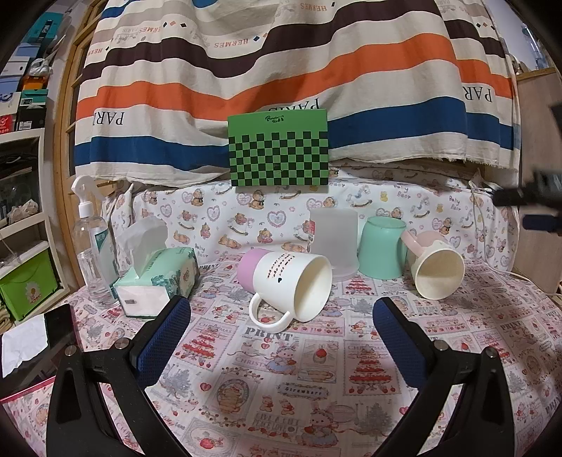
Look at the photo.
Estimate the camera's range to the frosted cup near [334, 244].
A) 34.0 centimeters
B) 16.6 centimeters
A)
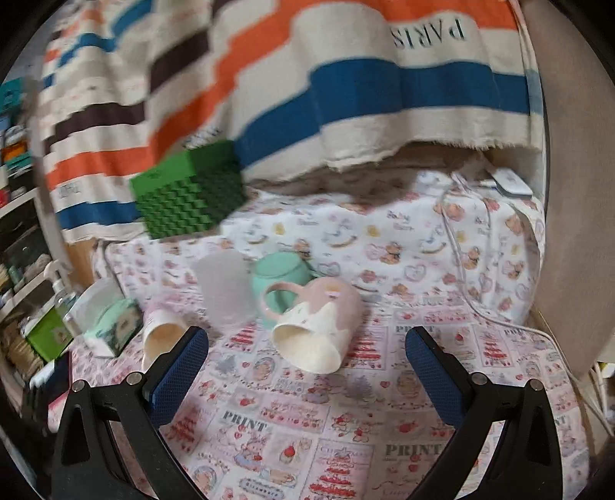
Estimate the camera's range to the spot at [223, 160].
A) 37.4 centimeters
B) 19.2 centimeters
A)
